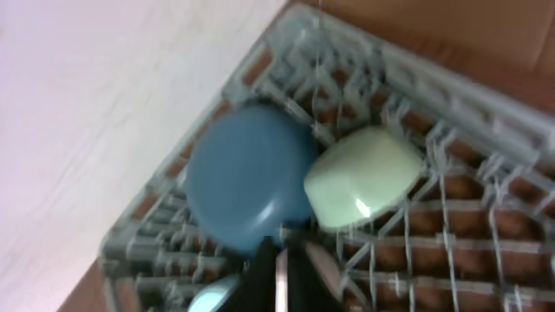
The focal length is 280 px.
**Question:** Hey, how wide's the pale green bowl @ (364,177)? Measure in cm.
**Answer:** 11.3 cm

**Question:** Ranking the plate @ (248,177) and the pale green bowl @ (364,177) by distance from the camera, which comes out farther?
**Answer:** the plate

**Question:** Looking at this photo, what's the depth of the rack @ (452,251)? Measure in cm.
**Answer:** 28.2 cm

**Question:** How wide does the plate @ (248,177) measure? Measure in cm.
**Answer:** 18.1 cm

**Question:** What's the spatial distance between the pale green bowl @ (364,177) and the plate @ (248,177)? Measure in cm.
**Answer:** 13.3 cm

